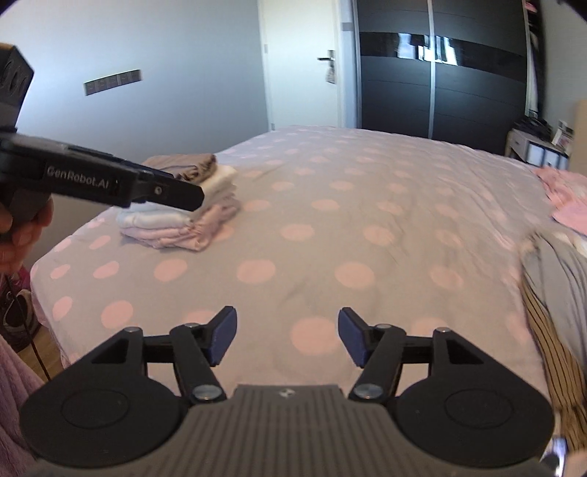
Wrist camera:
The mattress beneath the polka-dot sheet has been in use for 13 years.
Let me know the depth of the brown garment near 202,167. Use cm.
59.3 centimeters.

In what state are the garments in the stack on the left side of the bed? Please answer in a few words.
Folded and stacked

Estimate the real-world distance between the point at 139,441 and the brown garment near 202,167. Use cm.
62.3 centimeters.

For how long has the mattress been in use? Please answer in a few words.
13 years

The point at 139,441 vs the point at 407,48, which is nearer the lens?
The point at 139,441.

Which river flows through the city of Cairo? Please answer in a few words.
The Nile

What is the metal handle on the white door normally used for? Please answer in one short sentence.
It is used for opening and closing the door.

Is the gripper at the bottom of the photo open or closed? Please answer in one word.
Open

